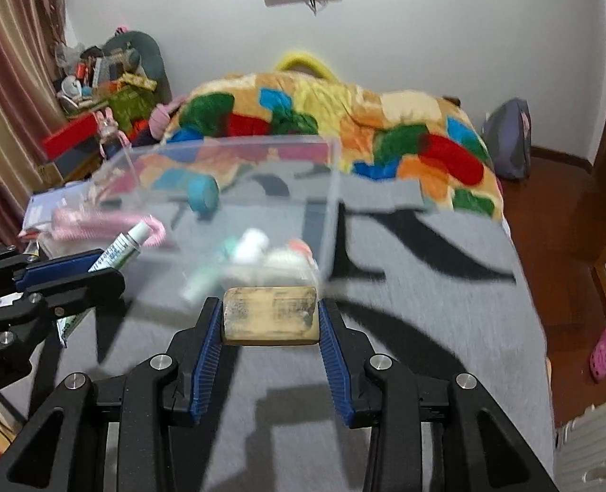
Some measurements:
1. What is the distance between the camera and the patchwork quilt at (320,120)? Answer in centimeters. No need to be exact. Tell me briefly.
Roughly 77 cm.
2. What is the distance between the camera and the bin at (330,204)? Answer in centimeters. No need to be exact. Tell me briefly.
Roughly 19 cm.
3. What is the distance between the camera and the tube at (121,247)? Answer in centimeters. No need to be exact. Tell me briefly.
Roughly 13 cm.
